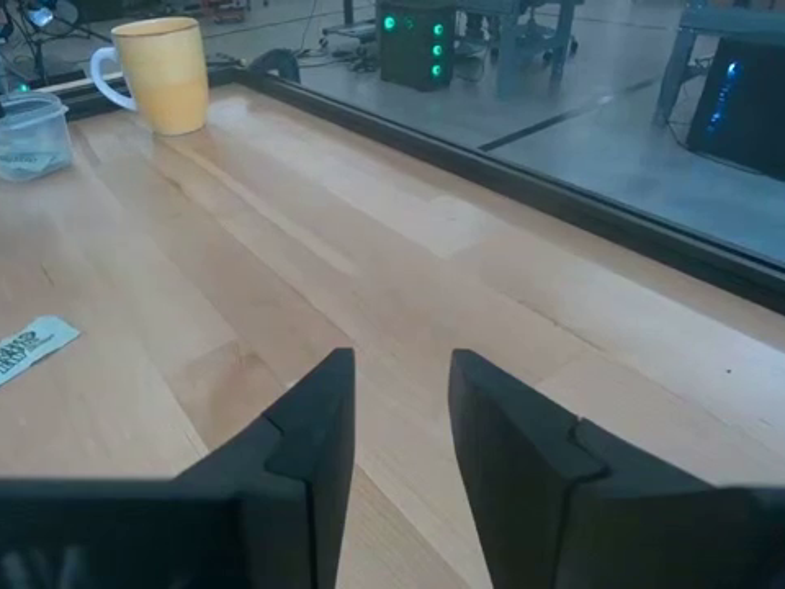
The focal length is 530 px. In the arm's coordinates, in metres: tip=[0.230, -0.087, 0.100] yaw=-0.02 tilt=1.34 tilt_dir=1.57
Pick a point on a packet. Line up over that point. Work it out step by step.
Packet: pixel (13, 355)
Where the gripper would land: below the image
Offset right in the image ~ -0.213 m
Offset up in the image ~ 0.149 m
Image right, in the arm's axes = (cos(yaw), sin(yaw)) = (cos(-0.02), sin(-0.02)) = (1.000, -0.020)
Image up, in the arm's axes = (-sin(yaw), cos(yaw)) = (0.020, 1.000)
Move = offset right * image right + offset up * image up = -0.213 * (1.000, -0.020) + 0.149 * (0.020, 1.000) = (-0.210, 0.153) m
New position = tip + move = (0.230, -0.087) + (-0.210, 0.153) = (0.020, 0.066) m
Distance to move = sqrt((-0.210)**2 + 0.153**2) = 0.260 m
Lined up before moving (within 0.02 m)? 0.260 >= 0.02, so no
